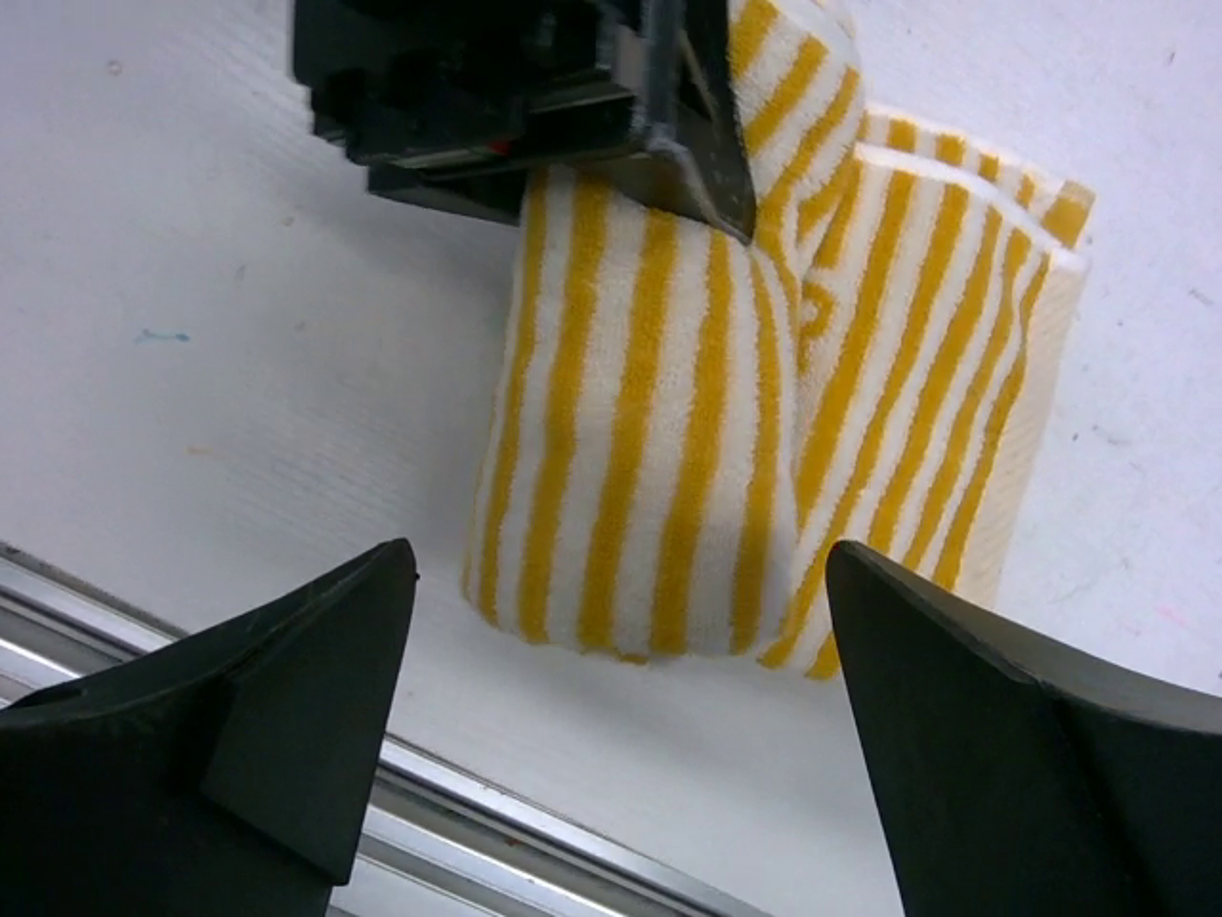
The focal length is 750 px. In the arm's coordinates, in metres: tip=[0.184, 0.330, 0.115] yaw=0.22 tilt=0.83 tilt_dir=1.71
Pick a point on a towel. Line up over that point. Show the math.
Towel: pixel (669, 421)
Spot straight below the gripper: (614, 549)
Gap right in the image ≈ 0.012 m
Gap up in the image ≈ 0.028 m
Image right, in the arm's axes = (cos(yaw), sin(yaw)) = (cos(0.22), sin(0.22)) = (0.976, 0.218)
Image up, in the arm's axes = (-sin(yaw), cos(yaw)) = (-0.218, 0.976)
Move = gap right * image right + gap up * image up = 0.012 * (0.976, 0.218) + 0.028 * (-0.218, 0.976) = (0.006, 0.030) m
Target = tip + move = (0.184, 0.330) + (0.006, 0.030) = (0.190, 0.360) m
Distance to move = sqrt(0.006^2 + 0.030^2) = 0.031 m
Lined up already (within 0.02 m)? 0.031 >= 0.02, so no
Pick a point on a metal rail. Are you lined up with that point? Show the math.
Metal rail: pixel (424, 776)
Spot straight below the gripper: (614, 549)
Gap right in the image ≈ -0.059 m
Gap up in the image ≈ -0.093 m
Image right, in the arm's axes = (cos(yaw), sin(yaw)) = (cos(0.22), sin(0.22)) = (0.976, 0.218)
Image up, in the arm's axes = (-sin(yaw), cos(yaw)) = (-0.218, 0.976)
Move = gap right * image right + gap up * image up = -0.059 * (0.976, 0.218) + (-0.093) * (-0.218, 0.976) = (-0.037, -0.104) m
Target = tip + move = (0.184, 0.330) + (-0.037, -0.104) = (0.147, 0.226) m
Distance to move = sqrt((-0.037)^2 + (-0.104)^2) = 0.110 m
Lined up (within 0.02 m)? 0.110 >= 0.02, so no
